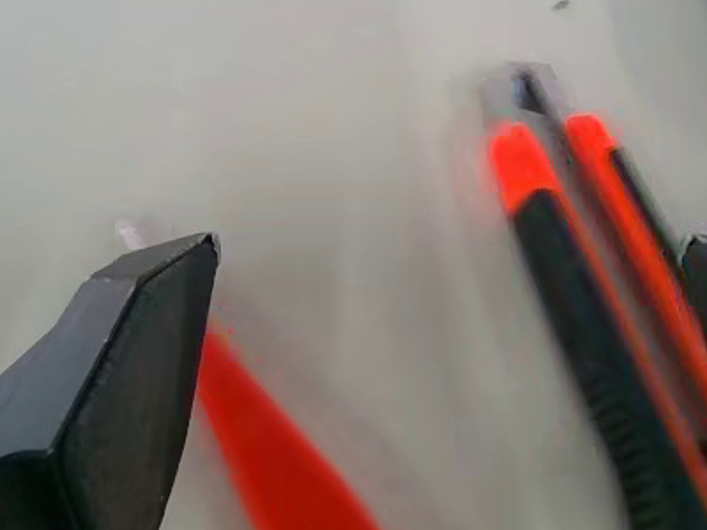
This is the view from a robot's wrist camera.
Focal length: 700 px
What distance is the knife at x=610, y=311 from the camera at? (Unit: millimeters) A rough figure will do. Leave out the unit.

124

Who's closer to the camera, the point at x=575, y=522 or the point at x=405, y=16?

point at x=575, y=522

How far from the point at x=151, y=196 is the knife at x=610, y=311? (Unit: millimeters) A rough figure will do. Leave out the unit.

87

